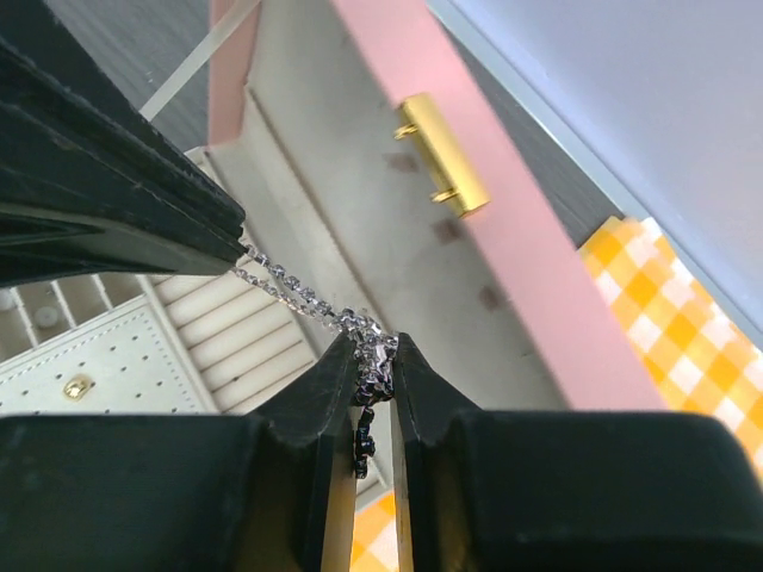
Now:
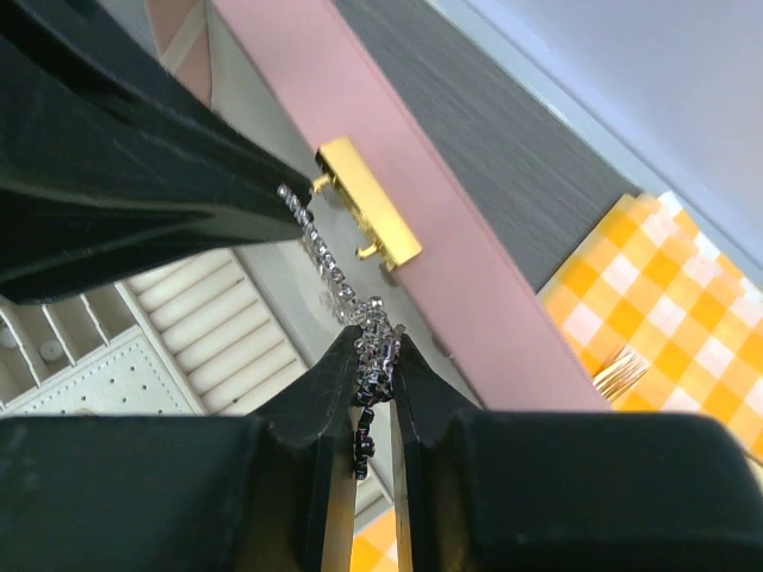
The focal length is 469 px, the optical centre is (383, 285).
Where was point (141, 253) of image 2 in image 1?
moved
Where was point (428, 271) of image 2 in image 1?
[493, 222]
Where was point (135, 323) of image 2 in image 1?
[141, 293]
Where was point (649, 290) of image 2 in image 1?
[629, 307]
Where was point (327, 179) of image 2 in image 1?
[406, 130]
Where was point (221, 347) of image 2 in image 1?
[226, 324]
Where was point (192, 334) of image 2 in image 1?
[199, 308]
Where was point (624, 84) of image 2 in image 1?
[616, 115]
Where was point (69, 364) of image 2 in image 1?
[69, 328]
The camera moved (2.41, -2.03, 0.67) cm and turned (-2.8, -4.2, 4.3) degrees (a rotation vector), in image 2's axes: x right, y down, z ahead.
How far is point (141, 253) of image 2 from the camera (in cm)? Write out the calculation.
Same point in image 1: it moved, so can't triangulate
Estimated depth ~ 12.6 cm
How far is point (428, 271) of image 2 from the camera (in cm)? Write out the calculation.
Same point in image 1: (493, 222)
Lens distortion: small
Corrected for the turn = (493, 222) rotated by (2.8, 4.2, -4.3) degrees = (525, 187)
Parallax in x = 525 - 428 = 97 px
Pixels from centre = 525 - 383 = 142 px
Depth = (focal length * move right - pixels from centre * move ahead) / parallax = (469 * 2.41 - 142 * 0.67) / 97 = (1130.29 - 95.14) / 97 = 1035.15 / 97 = 10.7 cm
